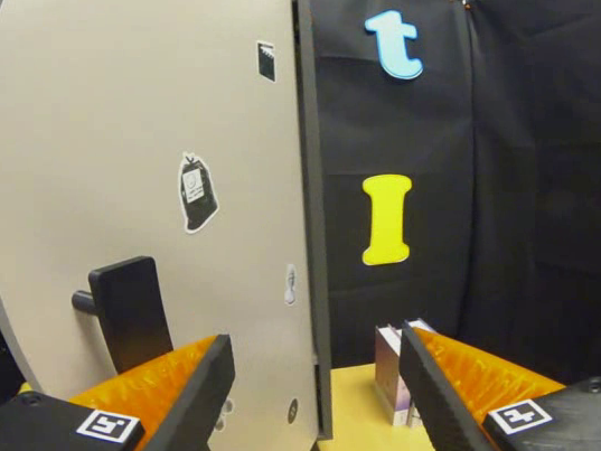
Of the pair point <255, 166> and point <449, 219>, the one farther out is point <449, 219>.
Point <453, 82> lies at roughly 107.7 cm from the camera.
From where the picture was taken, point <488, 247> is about 113.1 cm away.
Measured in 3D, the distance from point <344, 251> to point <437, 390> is 101.6 cm.
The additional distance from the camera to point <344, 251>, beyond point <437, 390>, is 101.1 cm.
